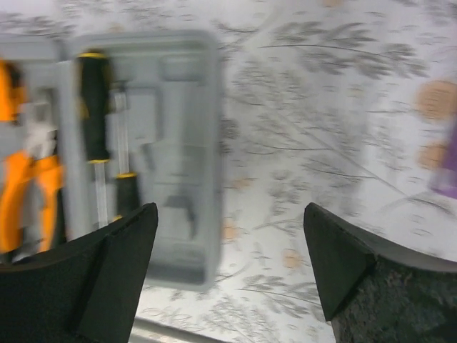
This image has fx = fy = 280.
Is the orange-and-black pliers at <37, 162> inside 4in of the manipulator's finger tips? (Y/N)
N
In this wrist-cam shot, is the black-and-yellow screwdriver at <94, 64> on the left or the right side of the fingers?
Left
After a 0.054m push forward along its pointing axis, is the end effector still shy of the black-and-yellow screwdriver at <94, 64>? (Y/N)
Y
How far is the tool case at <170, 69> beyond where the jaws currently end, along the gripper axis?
12.8cm
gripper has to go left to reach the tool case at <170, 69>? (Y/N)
Y
